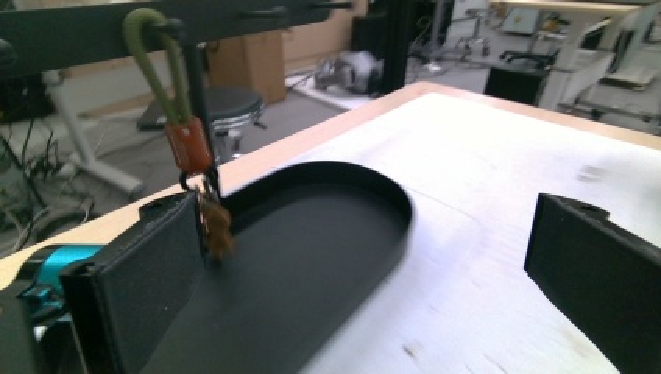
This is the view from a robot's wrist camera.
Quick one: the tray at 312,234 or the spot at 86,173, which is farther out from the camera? Between the spot at 86,173 and the tray at 312,234, the one lying at greater depth is the spot at 86,173.
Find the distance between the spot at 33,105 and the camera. The spot at 33,105 appears at a camera distance of 204.3 centimetres.
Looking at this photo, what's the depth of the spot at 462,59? Along the camera's viewing axis, the spot at 462,59 is 348.3 centimetres out.
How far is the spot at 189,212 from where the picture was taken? The spot at 189,212 appears at a camera distance of 8.4 centimetres.
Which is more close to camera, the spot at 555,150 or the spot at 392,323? In the comparison between the spot at 555,150 and the spot at 392,323, the closer to the camera is the spot at 392,323.
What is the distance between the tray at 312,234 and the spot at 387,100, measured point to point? The distance from the tray at 312,234 to the spot at 387,100 is 43.4 centimetres.
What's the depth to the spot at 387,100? Relative to the camera, the spot at 387,100 sits at a depth of 67.0 centimetres.
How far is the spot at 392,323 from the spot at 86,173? The spot at 86,173 lies at a distance from the spot at 392,323 of about 187.4 centimetres.
